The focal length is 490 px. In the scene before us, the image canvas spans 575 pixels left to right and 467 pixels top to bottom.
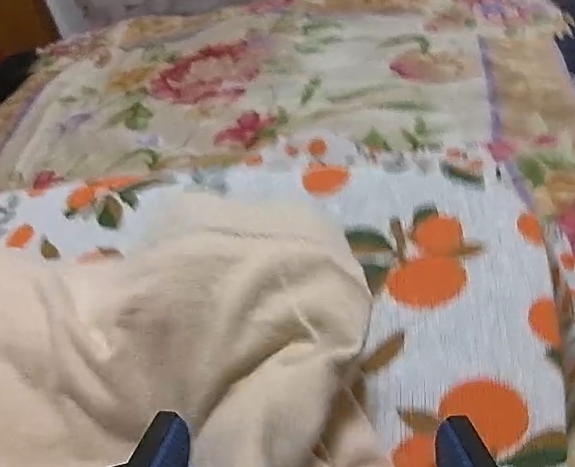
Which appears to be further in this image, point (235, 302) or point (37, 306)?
point (37, 306)

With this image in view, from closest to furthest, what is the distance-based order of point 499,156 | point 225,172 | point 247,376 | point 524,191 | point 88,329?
point 247,376 → point 88,329 → point 225,172 → point 524,191 → point 499,156

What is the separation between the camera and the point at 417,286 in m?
0.166

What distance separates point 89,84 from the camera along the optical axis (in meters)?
1.084

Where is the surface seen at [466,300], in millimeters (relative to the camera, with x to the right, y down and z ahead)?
(60, 22, 157)

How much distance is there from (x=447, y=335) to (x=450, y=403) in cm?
2.4

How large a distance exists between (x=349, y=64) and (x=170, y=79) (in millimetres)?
383

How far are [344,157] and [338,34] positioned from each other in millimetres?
575

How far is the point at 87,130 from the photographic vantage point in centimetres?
93.1

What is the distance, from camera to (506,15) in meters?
0.940

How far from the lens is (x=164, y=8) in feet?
6.350

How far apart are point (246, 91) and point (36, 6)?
5.414 ft

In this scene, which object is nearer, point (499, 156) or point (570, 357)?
point (570, 357)

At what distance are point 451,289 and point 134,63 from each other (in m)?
1.152

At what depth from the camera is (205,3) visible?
6.232 ft

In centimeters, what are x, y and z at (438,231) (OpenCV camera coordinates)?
(5.7, -0.2, 18.1)

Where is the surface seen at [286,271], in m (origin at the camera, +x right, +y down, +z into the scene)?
(0.000, 0.010, 0.131)

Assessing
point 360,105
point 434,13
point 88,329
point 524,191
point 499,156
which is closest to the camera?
point 88,329

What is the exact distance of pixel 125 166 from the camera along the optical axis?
76.8cm

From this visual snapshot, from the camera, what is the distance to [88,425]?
12.6cm

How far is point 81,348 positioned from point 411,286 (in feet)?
0.363

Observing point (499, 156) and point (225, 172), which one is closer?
point (225, 172)

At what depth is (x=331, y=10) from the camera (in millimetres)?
1079
